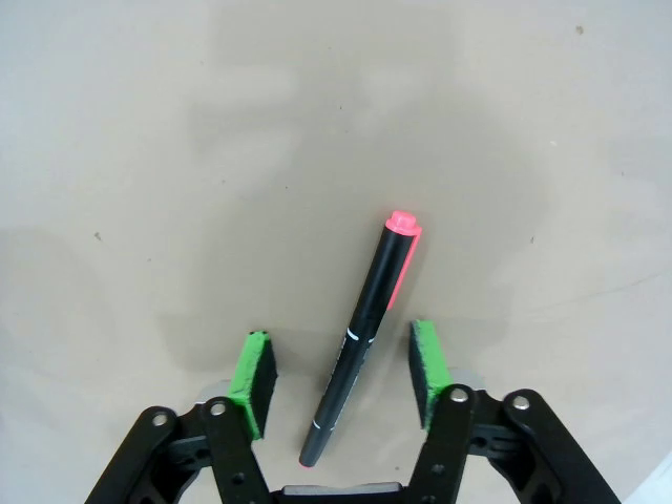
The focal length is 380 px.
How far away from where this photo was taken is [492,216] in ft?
0.420

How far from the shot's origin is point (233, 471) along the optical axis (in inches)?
2.95

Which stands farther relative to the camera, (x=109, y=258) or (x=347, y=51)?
(x=109, y=258)

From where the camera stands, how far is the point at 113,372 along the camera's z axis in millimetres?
150

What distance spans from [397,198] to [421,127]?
0.025 m

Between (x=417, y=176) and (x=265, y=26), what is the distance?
6.8cm

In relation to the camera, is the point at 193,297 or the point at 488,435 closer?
the point at 488,435

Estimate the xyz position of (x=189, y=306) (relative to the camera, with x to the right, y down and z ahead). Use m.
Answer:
(-0.056, 0.018, 0.137)

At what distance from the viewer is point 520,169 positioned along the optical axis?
12.1 cm

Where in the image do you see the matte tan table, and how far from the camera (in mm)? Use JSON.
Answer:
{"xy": [159, 158], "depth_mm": 114}

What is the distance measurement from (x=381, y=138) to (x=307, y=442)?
13.7 centimetres

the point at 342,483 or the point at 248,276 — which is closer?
the point at 248,276

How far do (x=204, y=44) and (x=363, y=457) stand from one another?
19.3 cm

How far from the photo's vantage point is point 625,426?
0.195 metres

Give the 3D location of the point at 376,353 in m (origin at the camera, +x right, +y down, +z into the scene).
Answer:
(0.016, 0.038, 0.149)

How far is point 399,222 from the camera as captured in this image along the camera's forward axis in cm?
12.3

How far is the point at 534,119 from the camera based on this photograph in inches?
4.47

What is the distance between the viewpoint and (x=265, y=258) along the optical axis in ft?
0.428
